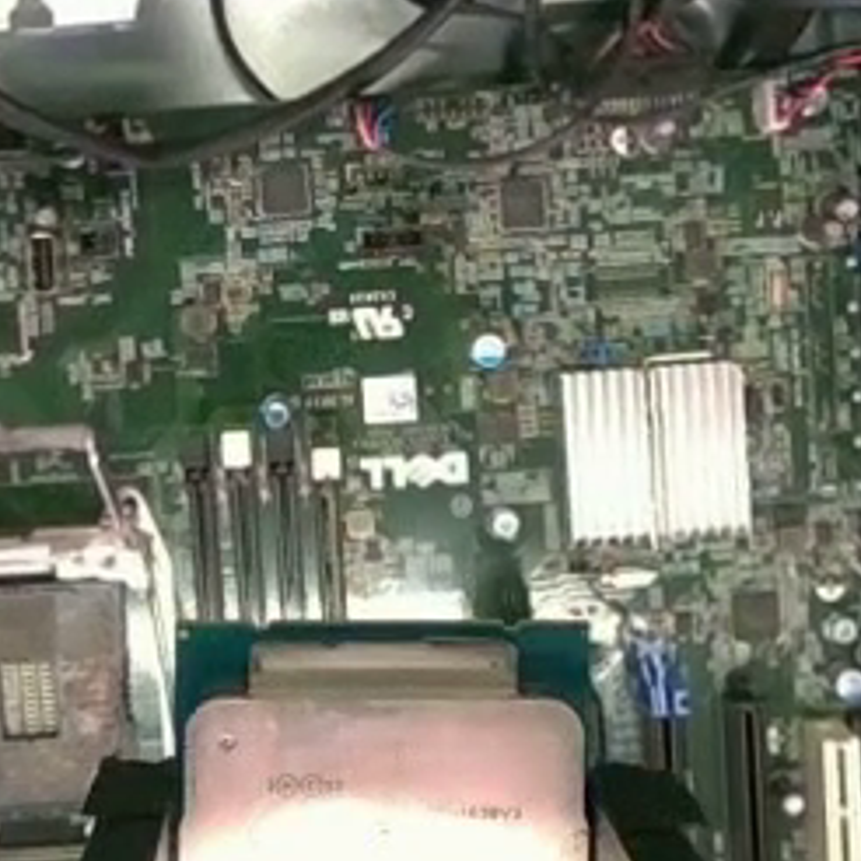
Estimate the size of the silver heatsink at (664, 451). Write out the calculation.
Real span ~ 4.3 cm
Endpoints: (567, 457), (746, 447)
Apparent span = sqrt((746 - 567)**2 + (457 - 447)**2) = 179 px
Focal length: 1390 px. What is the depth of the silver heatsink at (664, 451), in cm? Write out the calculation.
Depth = focal length * real span / apparent span = 1390 * 4.3 / 179 = 33.4 cm
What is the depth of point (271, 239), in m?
0.34
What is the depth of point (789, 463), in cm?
34.4
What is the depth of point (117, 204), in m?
0.34
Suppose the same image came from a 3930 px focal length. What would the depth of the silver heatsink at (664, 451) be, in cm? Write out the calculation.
Depth = focal length * real span / apparent span = 3930 * 4.3 / 179 = 94.4 cm
